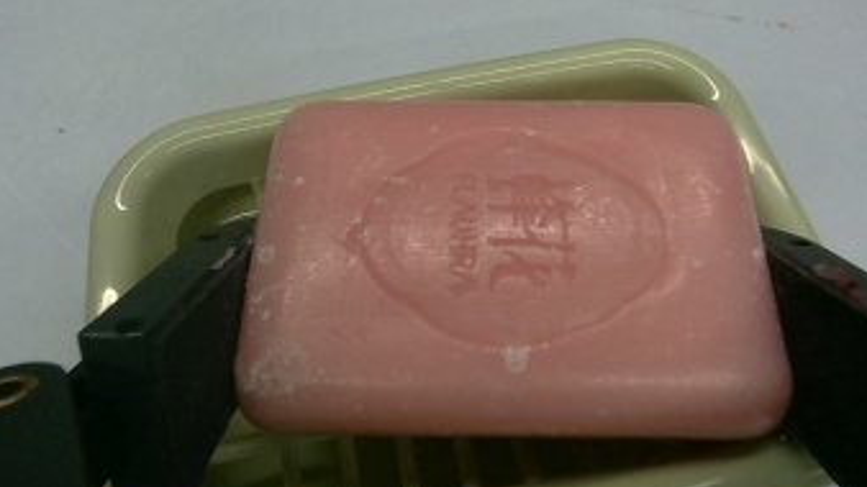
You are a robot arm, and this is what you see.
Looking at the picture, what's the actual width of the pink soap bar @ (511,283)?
4.5 cm

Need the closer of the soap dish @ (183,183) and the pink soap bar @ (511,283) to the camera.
the pink soap bar

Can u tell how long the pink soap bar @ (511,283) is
6.8 cm

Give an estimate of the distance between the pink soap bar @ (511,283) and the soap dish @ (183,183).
6.8 cm

